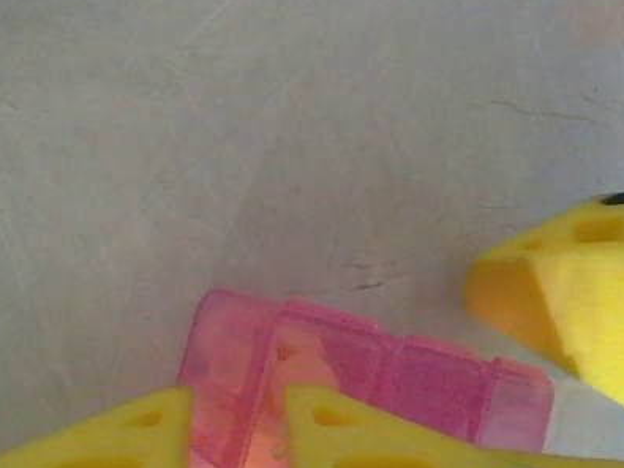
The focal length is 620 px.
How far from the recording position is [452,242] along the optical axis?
0.516 ft

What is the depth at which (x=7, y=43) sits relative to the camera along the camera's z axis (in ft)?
0.271

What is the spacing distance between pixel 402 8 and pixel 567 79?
0.074 meters

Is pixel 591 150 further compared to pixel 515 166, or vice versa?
pixel 591 150

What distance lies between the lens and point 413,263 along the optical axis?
14.8 centimetres

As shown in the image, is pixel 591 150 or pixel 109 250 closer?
pixel 109 250

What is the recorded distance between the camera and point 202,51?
0.343 feet

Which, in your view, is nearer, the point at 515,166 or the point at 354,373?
the point at 354,373

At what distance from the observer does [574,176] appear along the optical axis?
19.4 cm

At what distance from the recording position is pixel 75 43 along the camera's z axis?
0.089 m

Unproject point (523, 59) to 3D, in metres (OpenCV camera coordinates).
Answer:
(0.057, -0.047, 0.172)

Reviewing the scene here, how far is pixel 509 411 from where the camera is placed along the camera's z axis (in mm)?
133

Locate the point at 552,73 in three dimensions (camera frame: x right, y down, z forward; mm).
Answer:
(67, -46, 182)

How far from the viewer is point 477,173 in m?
0.162

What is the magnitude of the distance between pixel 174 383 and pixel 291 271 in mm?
31

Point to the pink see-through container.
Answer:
(428, 381)

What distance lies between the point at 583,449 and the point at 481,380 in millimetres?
106

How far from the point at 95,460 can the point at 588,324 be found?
11.5 cm
